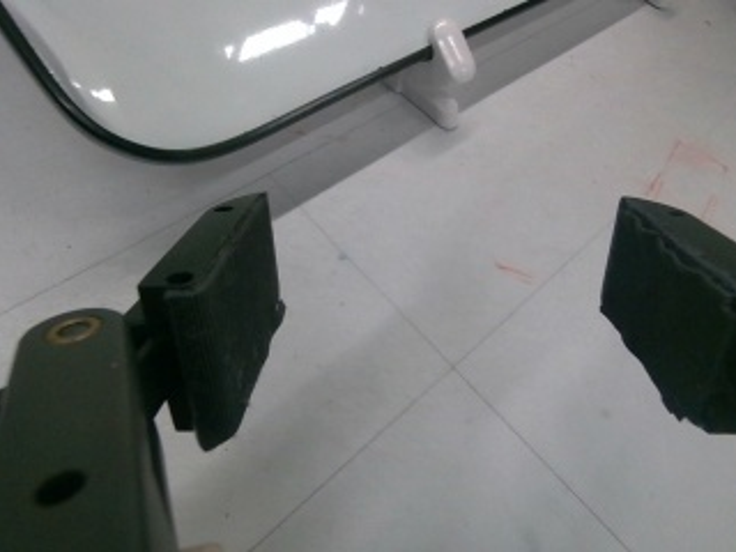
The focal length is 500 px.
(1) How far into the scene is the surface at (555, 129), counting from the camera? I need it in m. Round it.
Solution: 0.21 m
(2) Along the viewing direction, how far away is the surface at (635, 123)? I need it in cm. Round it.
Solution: 21 cm
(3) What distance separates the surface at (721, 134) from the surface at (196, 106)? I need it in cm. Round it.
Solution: 22 cm
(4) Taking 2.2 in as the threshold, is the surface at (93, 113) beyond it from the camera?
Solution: Yes
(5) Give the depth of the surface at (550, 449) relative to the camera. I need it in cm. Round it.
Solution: 14 cm
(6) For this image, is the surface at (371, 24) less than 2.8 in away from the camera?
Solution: No
